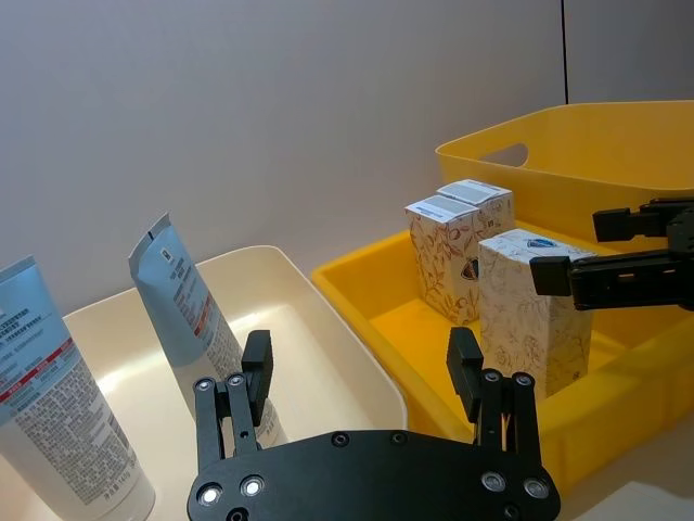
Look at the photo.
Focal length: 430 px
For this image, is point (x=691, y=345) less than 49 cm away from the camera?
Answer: Yes
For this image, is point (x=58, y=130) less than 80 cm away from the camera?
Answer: Yes
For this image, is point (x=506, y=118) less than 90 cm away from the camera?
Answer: Yes
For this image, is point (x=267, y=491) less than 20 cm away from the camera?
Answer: Yes
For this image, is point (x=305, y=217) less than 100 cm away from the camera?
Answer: Yes
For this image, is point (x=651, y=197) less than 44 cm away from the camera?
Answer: Yes
